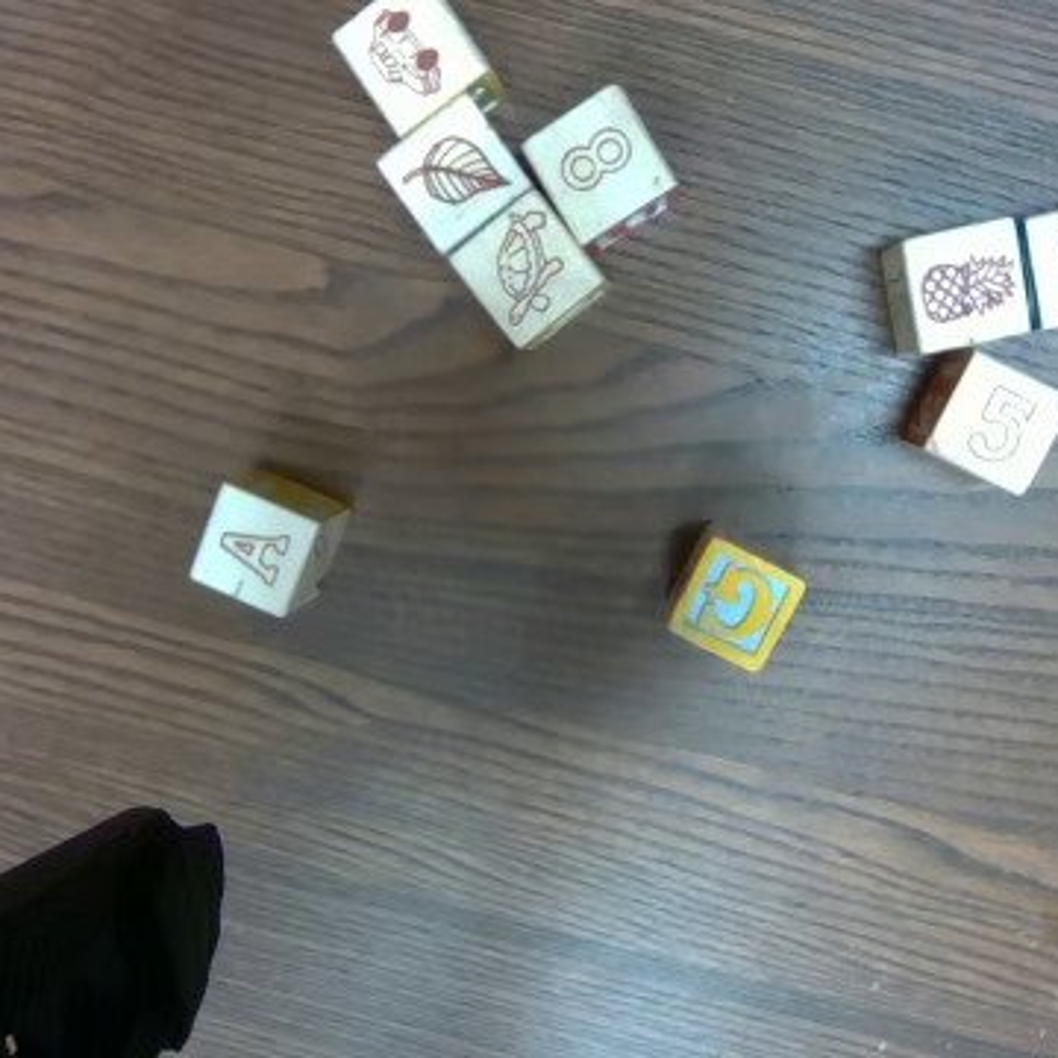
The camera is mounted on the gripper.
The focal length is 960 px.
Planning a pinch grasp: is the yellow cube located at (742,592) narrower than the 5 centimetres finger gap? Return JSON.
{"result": true}

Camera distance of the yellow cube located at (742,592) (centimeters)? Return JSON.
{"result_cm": 26.5}

